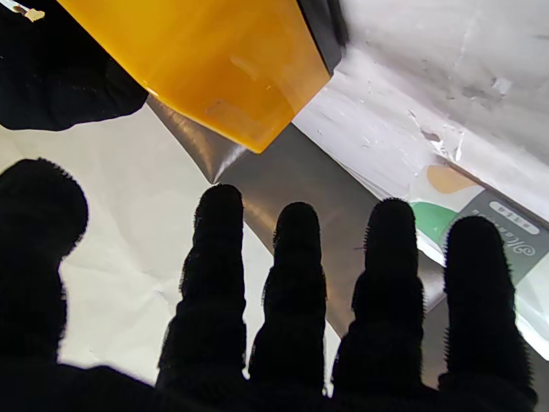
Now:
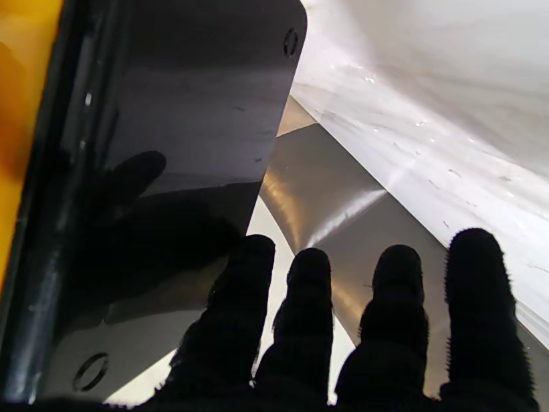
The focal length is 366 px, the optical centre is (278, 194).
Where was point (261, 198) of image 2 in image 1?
[173, 136]
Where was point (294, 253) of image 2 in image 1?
[208, 180]
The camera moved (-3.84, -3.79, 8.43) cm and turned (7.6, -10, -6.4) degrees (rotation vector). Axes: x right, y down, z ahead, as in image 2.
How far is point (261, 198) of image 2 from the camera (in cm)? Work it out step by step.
Same point in image 1: (173, 136)
Lens distortion: small
Without the rotation = (173, 136) rotated by (-7.6, 10, 6.4) degrees = (244, 179)
Shift in y = 179 - 198 = -19 px
Pixels from centre = 179 - 194 = -15 px
Depth = (focal length × move down - pixels from centre × move ahead) / shift = (366 × (-3.79) - (-15) × 8.43) / (-19) = (-1387.14 - (-126.45)) / (-19) = -1260.69 / (-19) = 66.4 cm
